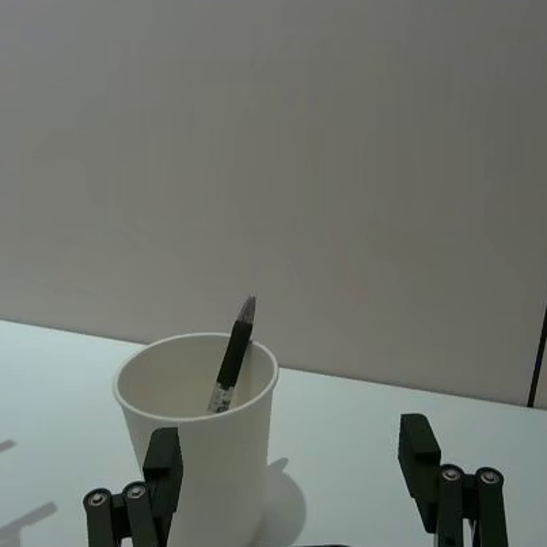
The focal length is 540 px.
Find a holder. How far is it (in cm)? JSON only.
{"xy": [220, 471], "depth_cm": 27.7}
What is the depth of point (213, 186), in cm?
46.7
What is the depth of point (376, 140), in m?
0.409
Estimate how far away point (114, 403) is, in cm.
45.9
